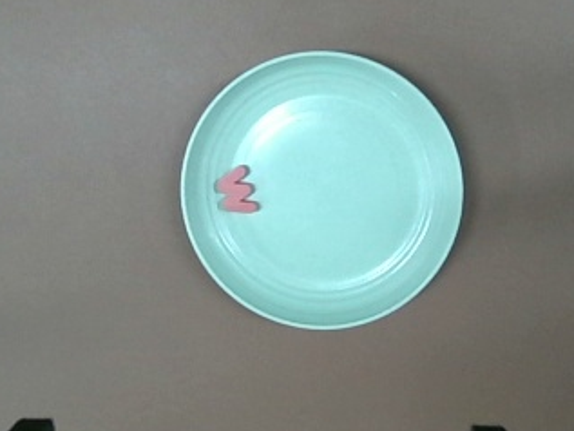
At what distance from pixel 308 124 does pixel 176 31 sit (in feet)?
0.386

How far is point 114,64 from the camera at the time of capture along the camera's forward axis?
521 millimetres

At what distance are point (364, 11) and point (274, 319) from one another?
0.760 feet

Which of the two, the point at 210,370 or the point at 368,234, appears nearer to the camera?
the point at 368,234

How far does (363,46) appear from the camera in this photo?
0.498 metres

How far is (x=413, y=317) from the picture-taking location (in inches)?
21.05

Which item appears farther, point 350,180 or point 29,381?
point 29,381

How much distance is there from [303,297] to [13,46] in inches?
11.31

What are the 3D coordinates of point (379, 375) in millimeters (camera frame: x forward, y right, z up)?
(547, 72, -124)

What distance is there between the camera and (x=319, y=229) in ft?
1.715

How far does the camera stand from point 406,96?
48.2 cm

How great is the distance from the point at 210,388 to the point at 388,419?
0.467 ft

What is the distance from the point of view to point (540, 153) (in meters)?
0.500

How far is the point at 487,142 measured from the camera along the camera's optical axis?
1.647 feet

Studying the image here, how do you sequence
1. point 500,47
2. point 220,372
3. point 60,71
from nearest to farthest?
point 500,47 → point 60,71 → point 220,372

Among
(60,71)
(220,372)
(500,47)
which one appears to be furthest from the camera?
(220,372)

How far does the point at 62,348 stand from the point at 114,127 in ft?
0.606

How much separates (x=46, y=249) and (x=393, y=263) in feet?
0.886

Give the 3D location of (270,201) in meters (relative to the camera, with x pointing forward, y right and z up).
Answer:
(0.524, -0.012, 0.010)

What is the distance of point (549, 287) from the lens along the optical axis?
0.519 metres

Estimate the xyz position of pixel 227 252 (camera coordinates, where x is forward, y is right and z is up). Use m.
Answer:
(0.528, -0.044, -0.027)

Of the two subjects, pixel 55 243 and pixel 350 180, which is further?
pixel 55 243

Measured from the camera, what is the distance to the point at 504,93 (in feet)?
1.620
